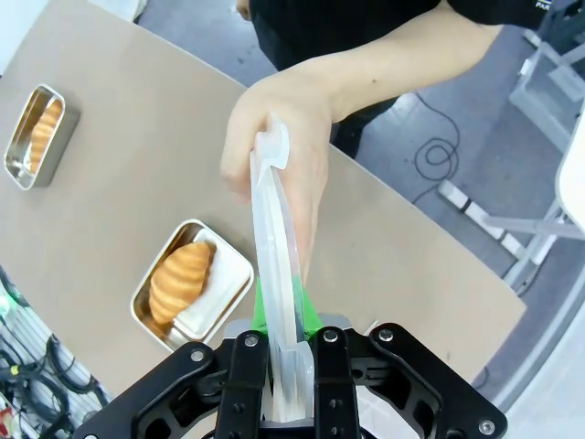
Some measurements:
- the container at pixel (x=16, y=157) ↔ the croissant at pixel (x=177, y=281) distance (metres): 0.46
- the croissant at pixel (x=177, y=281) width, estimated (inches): 3
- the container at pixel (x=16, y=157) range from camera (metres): 0.50
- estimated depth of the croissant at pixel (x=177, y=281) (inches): 17
